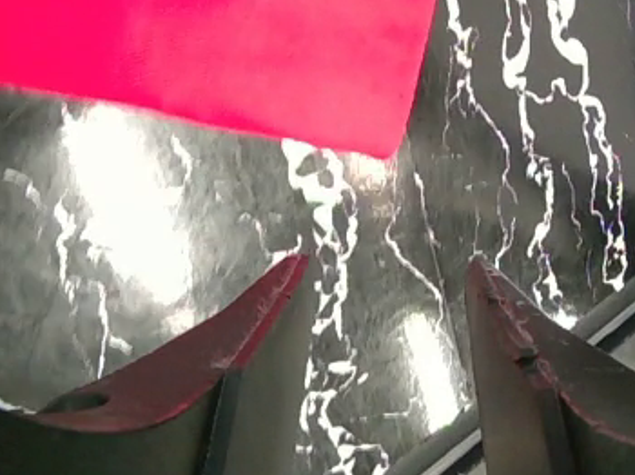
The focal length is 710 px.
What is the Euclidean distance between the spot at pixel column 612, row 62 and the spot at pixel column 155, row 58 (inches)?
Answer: 11.2 in
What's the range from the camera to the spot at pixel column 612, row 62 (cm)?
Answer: 39.6 cm
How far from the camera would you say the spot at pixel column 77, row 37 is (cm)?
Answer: 21.8 cm
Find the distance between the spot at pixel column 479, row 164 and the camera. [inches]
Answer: 14.3 in
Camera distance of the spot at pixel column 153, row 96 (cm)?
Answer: 23.7 cm
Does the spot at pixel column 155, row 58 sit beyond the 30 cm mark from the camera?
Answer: nope
